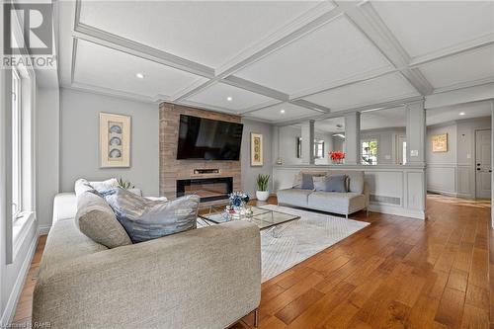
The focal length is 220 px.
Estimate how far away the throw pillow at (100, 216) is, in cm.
111.7
